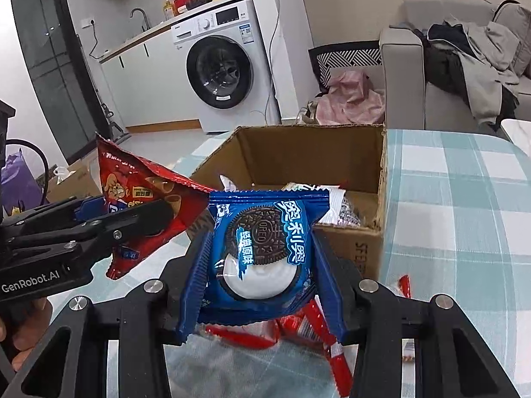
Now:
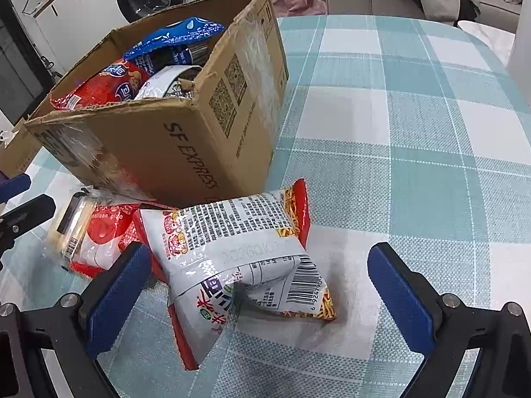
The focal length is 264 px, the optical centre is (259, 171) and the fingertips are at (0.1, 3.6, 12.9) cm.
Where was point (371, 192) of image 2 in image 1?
[444, 282]
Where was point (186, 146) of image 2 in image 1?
[361, 256]
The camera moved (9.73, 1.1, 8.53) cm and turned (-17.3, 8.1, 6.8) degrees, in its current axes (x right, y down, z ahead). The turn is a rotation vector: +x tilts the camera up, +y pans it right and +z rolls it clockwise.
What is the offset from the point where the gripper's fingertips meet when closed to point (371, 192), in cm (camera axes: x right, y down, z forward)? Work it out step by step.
Match in image 1: (444, 282)
Lens distortion: too large to triangulate
Estimated depth ≈ 19.4 cm
Right of the camera ≈ 8.8 cm
Down from the camera ≈ 1.6 cm
From the fingertips = (right, down, depth) - fingertips = (8.8, 1.6, 19.4) - (0.1, 3.6, 12.9) = (8.7, -2.0, 6.5) cm
If I closed now, would that point be between the fingertips? no
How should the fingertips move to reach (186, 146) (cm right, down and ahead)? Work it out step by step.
Match in image 1: (361, 256)
Lens distortion: too large to triangulate
Estimated depth ≈ 13.7 cm
Right of the camera = (x - centre x) · depth / focal length = (186 - 259) · 13.7 / 264 = -3.8 cm
Down from the camera = (y - centre y) · depth / focal length = (146 - 171) · 13.7 / 264 = -1.3 cm
From the fingertips = (right, down, depth) - fingertips = (-3.8, -1.3, 13.7) - (0.1, 3.6, 12.9) = (-3.9, -4.9, 0.8) cm
If I closed now, would that point be between the fingertips? no
